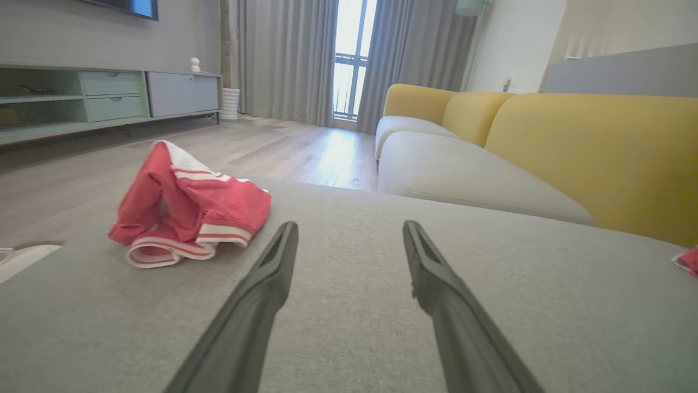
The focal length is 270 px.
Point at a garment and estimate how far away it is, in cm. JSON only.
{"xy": [190, 209], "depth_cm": 25.7}
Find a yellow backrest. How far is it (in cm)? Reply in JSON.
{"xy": [607, 145], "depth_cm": 75.7}
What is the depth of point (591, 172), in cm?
79.8
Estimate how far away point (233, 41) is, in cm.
317.5
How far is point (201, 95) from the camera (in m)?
2.44
